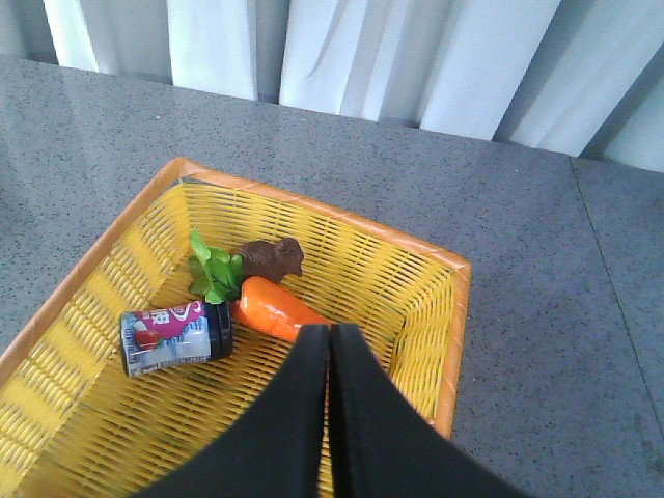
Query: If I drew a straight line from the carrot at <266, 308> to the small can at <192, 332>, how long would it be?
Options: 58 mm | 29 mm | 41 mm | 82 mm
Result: 58 mm
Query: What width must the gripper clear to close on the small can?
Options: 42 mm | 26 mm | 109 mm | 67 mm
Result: 42 mm
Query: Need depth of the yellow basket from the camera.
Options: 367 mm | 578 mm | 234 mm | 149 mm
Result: 367 mm
